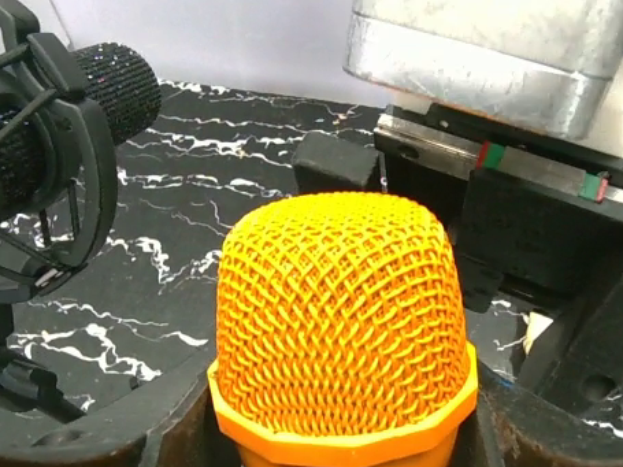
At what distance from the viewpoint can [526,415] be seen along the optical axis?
0.081 m

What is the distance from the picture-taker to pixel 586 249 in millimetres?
131

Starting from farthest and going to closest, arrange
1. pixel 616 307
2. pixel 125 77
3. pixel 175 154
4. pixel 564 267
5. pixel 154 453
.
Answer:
1. pixel 175 154
2. pixel 125 77
3. pixel 564 267
4. pixel 616 307
5. pixel 154 453

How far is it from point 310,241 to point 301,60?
658 mm

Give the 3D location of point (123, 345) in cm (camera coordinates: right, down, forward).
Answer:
(-18.3, 11.0, 52.9)

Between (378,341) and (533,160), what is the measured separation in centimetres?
7.0

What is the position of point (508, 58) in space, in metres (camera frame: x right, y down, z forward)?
(0.029, -0.026, 0.080)

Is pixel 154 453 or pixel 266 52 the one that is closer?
pixel 154 453

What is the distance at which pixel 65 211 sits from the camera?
0.620 metres

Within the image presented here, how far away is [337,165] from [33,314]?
512 millimetres

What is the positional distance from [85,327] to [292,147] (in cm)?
31.0

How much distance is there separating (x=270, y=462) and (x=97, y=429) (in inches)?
1.06

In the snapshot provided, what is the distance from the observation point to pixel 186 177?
0.645m

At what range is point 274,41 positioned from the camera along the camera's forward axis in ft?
2.260

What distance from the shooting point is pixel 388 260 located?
0.082 m

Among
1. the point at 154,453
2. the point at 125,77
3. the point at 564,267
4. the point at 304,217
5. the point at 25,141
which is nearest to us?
the point at 154,453

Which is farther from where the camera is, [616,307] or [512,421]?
[616,307]

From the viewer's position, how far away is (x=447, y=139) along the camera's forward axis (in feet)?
0.461

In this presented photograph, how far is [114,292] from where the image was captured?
562mm

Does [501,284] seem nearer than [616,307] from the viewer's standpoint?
No

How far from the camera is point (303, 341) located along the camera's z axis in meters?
0.082

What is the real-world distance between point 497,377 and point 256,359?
4.8 centimetres

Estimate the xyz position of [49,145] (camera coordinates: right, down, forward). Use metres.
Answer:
(-0.083, -0.027, 0.177)
